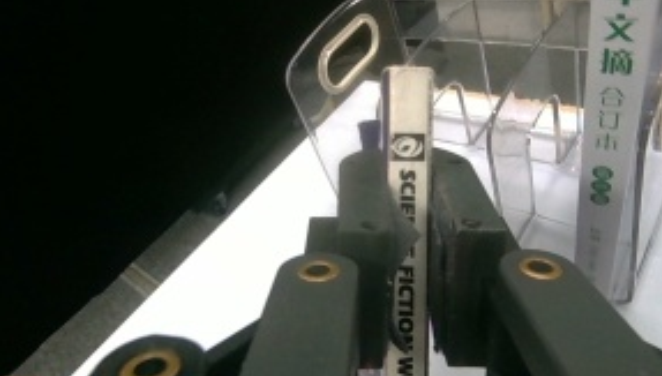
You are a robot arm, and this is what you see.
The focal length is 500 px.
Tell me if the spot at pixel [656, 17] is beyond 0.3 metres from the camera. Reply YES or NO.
NO

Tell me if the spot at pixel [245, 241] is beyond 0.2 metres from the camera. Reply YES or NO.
YES

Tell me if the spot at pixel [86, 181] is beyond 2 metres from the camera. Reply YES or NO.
NO

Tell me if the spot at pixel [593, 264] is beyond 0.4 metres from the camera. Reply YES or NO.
NO

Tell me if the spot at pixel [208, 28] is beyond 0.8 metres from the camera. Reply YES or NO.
YES

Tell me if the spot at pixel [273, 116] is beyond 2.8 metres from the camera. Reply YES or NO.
NO

